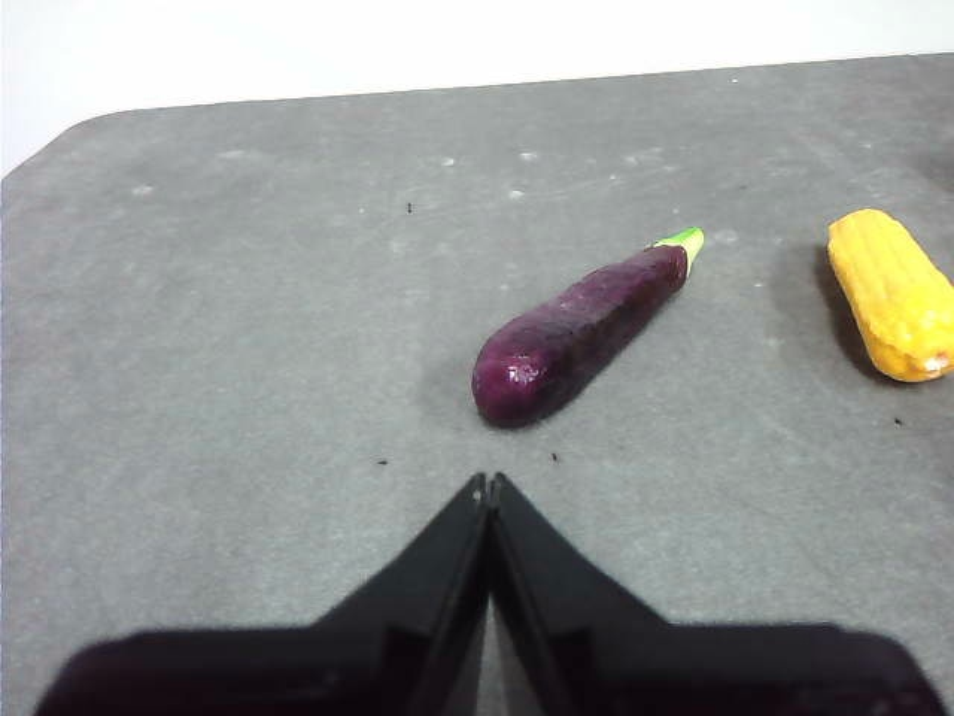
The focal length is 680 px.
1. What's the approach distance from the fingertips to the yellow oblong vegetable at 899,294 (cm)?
17.3 cm more.
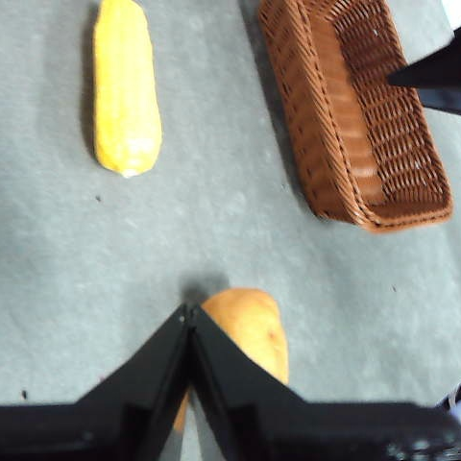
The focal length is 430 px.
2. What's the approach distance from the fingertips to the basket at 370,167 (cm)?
36.7 cm more.
